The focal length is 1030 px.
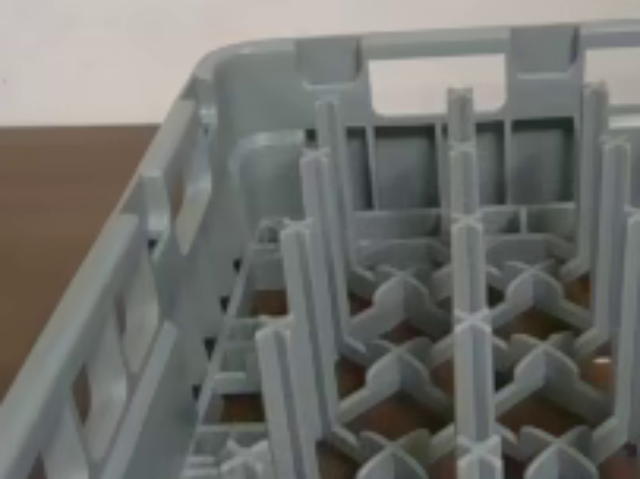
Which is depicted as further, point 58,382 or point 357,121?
point 357,121

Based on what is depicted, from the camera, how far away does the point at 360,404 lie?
371 millimetres

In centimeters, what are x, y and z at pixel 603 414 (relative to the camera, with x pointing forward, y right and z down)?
(35.0, 9.9, 6.1)

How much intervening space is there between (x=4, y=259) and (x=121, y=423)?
0.831 ft

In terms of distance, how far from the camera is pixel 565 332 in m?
0.39

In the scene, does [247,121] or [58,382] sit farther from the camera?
[247,121]

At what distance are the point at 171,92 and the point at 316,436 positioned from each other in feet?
1.16

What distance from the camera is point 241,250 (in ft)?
1.52

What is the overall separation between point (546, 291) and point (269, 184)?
14.0 centimetres

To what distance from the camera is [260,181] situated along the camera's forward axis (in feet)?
1.56

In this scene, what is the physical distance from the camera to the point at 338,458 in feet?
1.16

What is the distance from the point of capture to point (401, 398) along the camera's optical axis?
376 mm

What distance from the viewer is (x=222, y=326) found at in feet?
1.37

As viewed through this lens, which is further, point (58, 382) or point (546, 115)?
point (546, 115)

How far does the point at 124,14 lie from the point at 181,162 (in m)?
0.28

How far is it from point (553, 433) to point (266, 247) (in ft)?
0.56

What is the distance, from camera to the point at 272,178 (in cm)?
47.8

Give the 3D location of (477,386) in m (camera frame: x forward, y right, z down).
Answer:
(0.338, 0.053, 0.049)

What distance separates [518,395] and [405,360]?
0.143 ft

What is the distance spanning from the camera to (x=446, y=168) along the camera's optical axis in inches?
18.58

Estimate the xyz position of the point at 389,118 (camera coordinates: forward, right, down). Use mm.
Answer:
(469, 33, -56)
